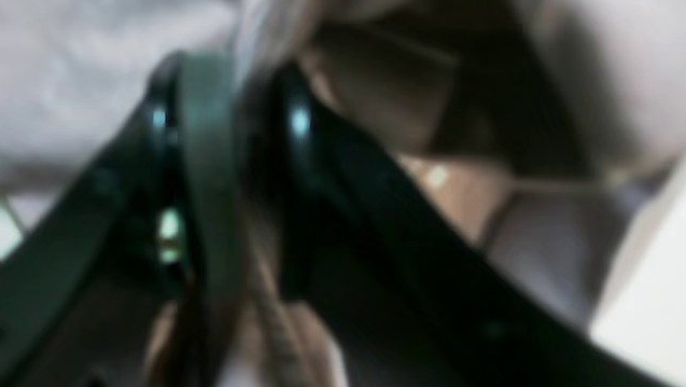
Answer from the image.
Looking through the camera, point (639, 301) is about 9.1 inches away.
The segment joining point (44, 167) and point (58, 314) has a length of 5.8 inches.
The range from the camera to point (435, 252) is 2.8 inches.
As the crow flies, point (643, 100) to point (435, 252) is 6.6 inches.
In the real scene, point (85, 126) and point (649, 290) are separated by 8.1 inches, point to point.
In the depth comparison of point (44, 167) and point (649, 290), the closer one is point (44, 167).
The camera is separated from point (643, 100) by 8.3 inches.
Measured from the camera, point (58, 314) is 2.3 inches away.
